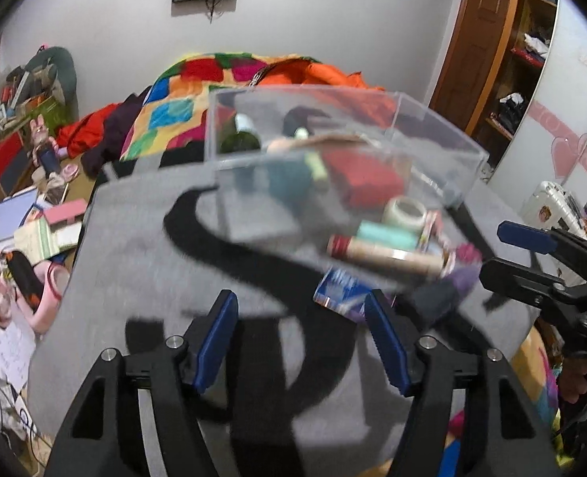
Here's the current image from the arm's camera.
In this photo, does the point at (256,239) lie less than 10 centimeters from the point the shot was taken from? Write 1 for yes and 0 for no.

0

